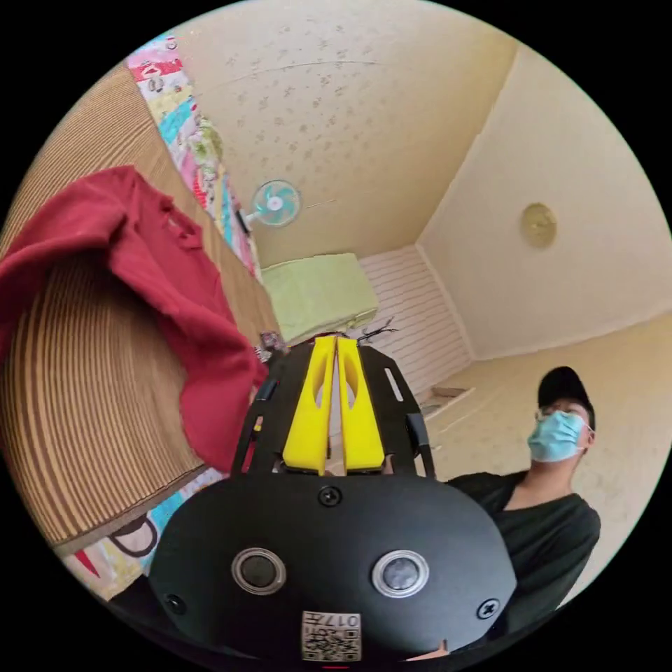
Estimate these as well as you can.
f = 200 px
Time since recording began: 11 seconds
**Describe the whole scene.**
A black gripper with yellow fingers is held in a room with patterned, pale walls, next to a striped brown surface with a long-sleeved red garment spread on it. Colourful printed fabric shows around the edges of the striped surface, and a fan and a light green cloth-like item are in the background. A person in a black cap, a blue face mask and a dark top is at the lower right.

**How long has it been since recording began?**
It has been 11 seconds since recording began.

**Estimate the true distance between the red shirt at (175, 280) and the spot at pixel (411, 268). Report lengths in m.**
3.91 m

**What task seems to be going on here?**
Probably folding or handling clothing

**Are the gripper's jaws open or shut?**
Nearly shut

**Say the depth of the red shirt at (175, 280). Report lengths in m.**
0.36 m

